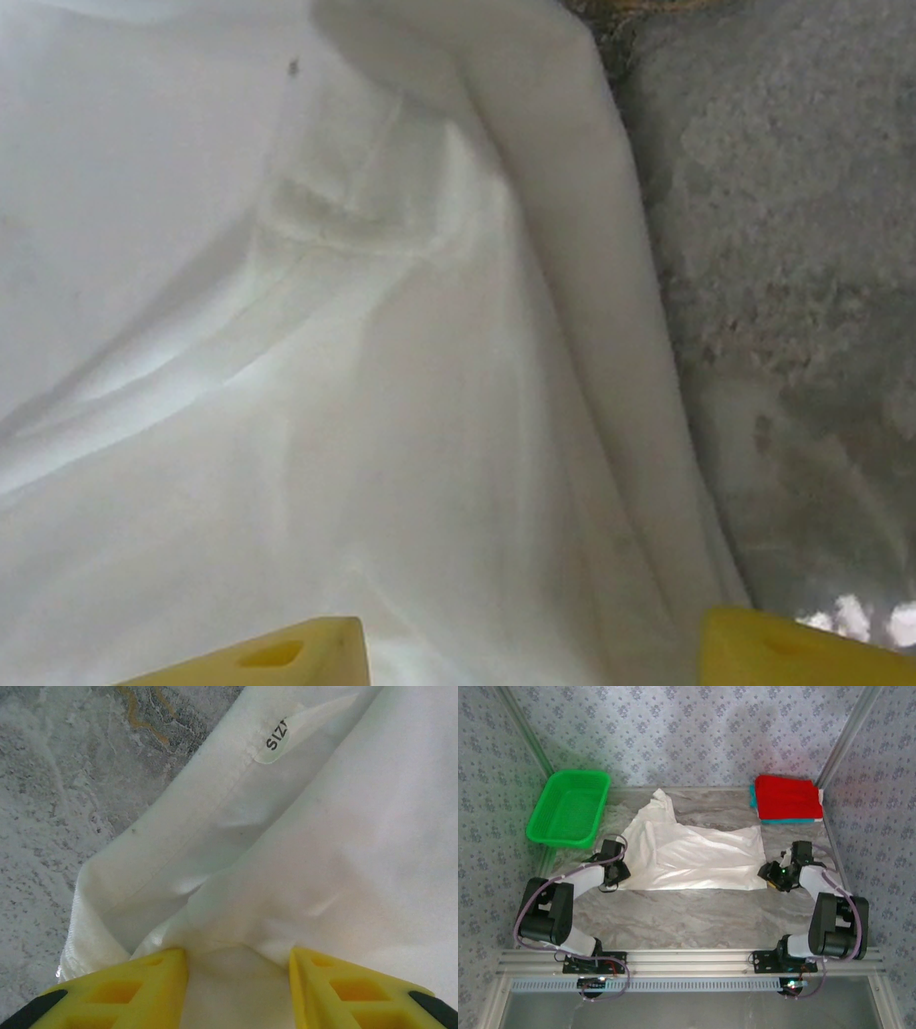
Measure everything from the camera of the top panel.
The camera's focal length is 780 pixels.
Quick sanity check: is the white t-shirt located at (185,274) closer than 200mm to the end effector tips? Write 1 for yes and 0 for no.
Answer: 1
